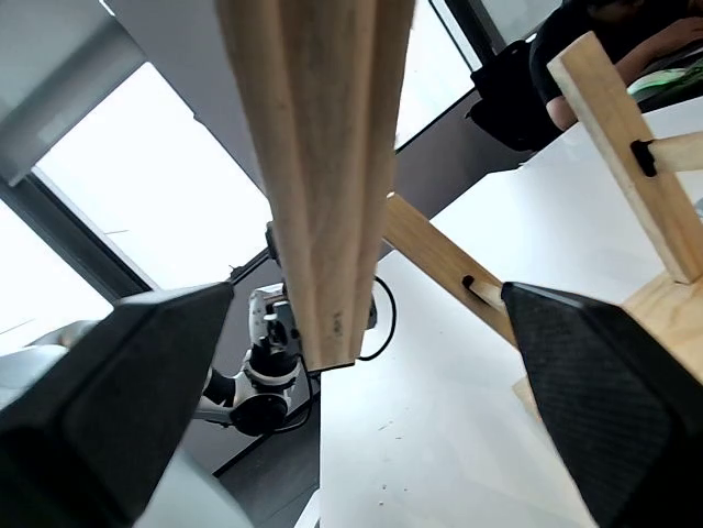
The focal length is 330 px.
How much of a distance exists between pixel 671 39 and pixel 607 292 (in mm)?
904

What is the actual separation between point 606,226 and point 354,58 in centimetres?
51.3

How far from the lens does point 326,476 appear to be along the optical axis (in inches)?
15.88

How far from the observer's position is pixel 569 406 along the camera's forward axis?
0.069 meters

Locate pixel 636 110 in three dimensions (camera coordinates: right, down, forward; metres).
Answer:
(0.222, -0.135, 0.262)

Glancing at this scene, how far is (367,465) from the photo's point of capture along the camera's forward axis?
0.374 meters

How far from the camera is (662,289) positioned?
29.3cm

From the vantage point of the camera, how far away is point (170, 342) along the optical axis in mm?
68

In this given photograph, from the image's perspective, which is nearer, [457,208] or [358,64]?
[358,64]

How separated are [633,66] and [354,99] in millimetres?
1155

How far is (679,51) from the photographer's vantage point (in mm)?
801

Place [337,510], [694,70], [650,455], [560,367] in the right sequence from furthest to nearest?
1. [694,70]
2. [337,510]
3. [560,367]
4. [650,455]

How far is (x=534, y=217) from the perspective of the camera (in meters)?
0.610

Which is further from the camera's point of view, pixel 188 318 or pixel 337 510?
pixel 337 510

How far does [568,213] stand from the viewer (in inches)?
21.30

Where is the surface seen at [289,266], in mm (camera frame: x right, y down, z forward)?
(-22, -5, 108)

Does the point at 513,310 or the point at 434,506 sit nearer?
the point at 513,310

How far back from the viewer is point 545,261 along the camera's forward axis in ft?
1.556

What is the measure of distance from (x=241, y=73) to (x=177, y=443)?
7.7cm

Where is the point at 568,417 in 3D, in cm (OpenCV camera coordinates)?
(4.4, 2.9, 7.0)

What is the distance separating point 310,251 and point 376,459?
0.342 m

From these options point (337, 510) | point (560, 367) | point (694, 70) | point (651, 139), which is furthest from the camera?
point (694, 70)

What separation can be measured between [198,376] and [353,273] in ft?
0.191
